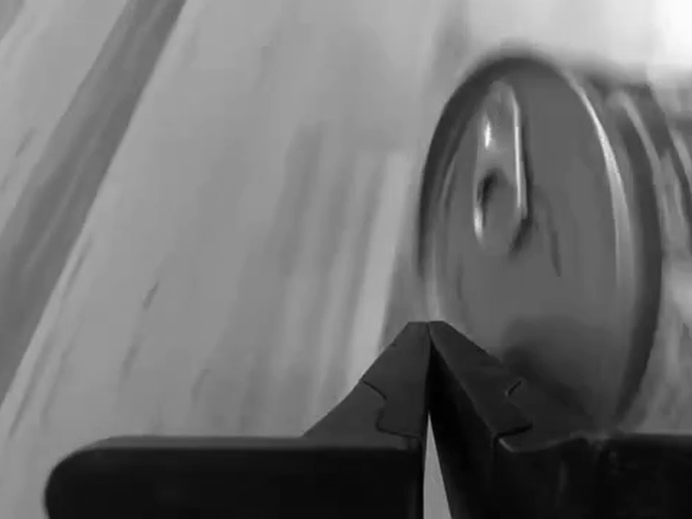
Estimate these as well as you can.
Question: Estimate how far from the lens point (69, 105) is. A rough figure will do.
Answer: I'd say 15 centimetres.

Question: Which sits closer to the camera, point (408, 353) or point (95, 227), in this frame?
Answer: The closer one is point (408, 353).

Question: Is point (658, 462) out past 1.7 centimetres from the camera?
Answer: Yes

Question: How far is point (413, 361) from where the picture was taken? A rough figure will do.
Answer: That's 8 centimetres.

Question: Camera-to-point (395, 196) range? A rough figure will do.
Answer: Approximately 15 centimetres.

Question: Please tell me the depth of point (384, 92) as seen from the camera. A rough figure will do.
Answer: The depth is 16 centimetres.

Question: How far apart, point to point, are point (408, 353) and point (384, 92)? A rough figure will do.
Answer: approx 11 centimetres

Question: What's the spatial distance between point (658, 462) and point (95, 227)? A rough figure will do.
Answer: It comes to 14 centimetres.

